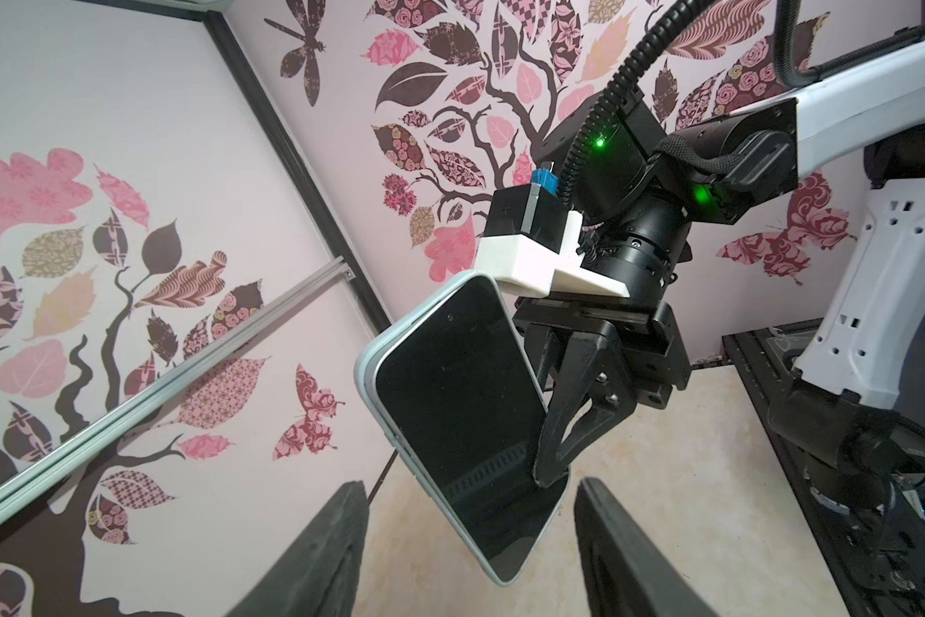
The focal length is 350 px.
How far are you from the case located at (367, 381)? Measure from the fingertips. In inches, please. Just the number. 2.2
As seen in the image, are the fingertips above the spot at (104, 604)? yes
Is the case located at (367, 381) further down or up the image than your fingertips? up
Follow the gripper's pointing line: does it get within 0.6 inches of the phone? no
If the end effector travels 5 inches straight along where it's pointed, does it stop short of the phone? no
